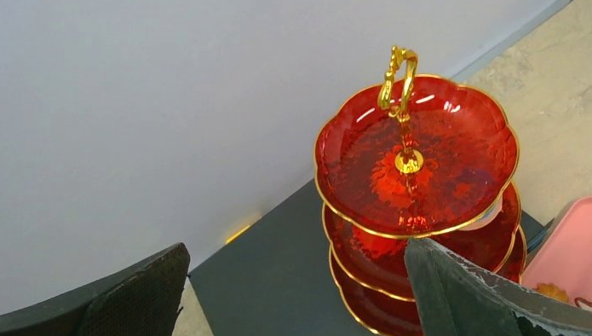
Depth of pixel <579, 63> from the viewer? about 599 mm
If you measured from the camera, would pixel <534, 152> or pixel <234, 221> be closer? pixel <534, 152>
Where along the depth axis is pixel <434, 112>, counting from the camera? about 307 mm
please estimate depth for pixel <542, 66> about 622 mm
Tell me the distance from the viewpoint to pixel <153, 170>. about 515 mm
